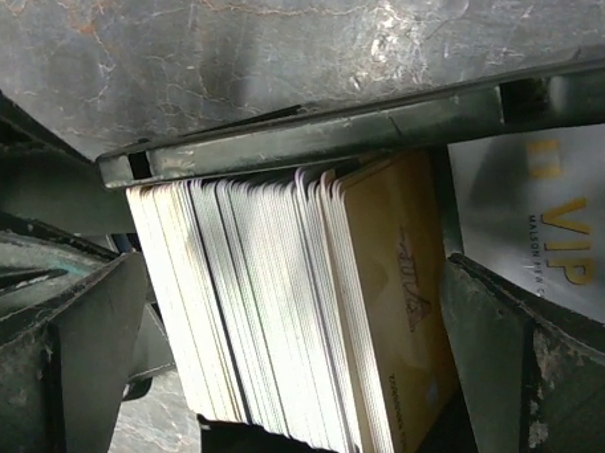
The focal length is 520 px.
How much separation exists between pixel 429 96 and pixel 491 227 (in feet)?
0.297

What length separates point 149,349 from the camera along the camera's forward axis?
0.258m

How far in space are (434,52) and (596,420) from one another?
4.72 inches

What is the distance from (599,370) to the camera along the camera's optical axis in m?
0.074

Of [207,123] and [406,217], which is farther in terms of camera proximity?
[207,123]

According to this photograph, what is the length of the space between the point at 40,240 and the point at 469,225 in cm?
14.1

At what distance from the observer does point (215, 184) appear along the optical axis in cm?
15.0

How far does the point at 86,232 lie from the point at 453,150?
0.155 meters

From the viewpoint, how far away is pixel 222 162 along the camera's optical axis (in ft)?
0.389

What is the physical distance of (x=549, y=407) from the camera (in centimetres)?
8.8

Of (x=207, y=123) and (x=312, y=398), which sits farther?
(x=207, y=123)

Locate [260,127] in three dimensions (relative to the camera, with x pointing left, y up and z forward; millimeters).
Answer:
(9, 22, 113)

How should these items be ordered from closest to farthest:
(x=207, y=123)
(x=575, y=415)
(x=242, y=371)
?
1. (x=575, y=415)
2. (x=242, y=371)
3. (x=207, y=123)

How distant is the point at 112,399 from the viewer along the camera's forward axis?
0.124 m

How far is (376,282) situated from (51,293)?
0.113m

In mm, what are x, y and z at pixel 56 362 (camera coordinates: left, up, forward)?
(45, -25, 96)

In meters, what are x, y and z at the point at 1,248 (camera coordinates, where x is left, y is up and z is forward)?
(0.096, -0.007, 0.164)

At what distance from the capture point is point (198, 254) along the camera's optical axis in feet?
0.530

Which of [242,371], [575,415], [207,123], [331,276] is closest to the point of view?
[575,415]

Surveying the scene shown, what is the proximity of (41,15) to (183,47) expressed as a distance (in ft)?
0.286

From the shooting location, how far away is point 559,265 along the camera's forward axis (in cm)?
16.5

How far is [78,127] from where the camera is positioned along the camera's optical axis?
25.2 cm

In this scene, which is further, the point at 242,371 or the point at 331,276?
the point at 242,371
